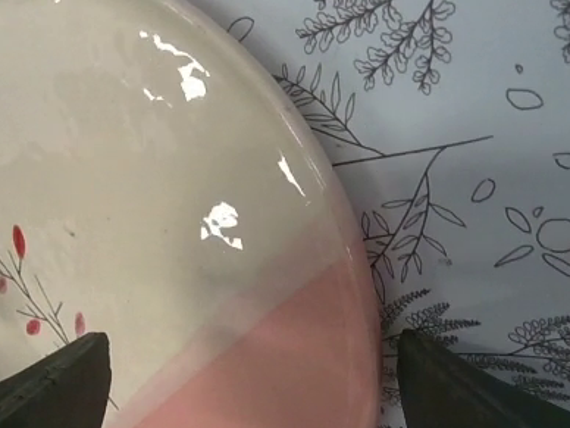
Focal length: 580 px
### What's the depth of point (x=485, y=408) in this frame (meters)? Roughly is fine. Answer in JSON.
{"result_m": 0.09}

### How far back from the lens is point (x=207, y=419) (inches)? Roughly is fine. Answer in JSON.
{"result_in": 8}

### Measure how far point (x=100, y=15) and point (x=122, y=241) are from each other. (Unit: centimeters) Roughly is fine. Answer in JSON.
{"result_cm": 7}

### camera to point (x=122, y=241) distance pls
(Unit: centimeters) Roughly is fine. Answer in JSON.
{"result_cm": 18}

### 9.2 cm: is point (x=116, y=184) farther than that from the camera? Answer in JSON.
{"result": true}

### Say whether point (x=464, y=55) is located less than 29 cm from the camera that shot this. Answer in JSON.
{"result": true}

